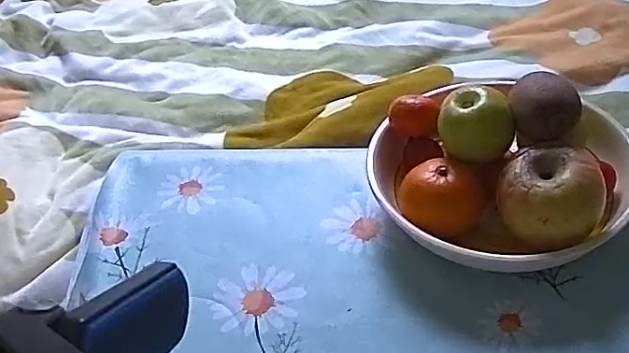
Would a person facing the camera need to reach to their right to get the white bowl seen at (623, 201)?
no

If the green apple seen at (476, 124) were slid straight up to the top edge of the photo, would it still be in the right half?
yes

